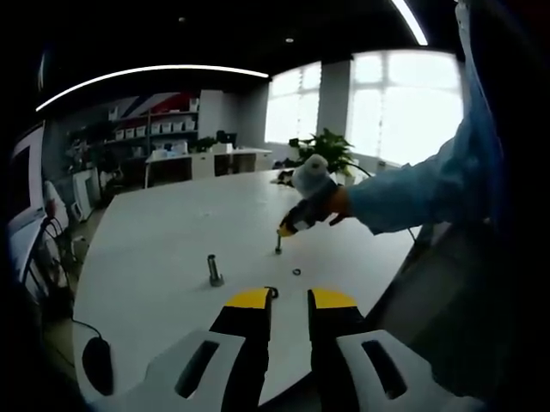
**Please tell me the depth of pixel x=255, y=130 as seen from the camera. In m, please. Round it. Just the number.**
4.62

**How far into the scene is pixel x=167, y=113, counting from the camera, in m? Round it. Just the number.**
3.72

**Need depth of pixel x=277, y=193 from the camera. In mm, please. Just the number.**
927

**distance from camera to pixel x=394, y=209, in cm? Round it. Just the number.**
27

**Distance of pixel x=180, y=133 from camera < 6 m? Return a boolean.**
true

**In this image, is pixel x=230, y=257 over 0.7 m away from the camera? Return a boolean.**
false

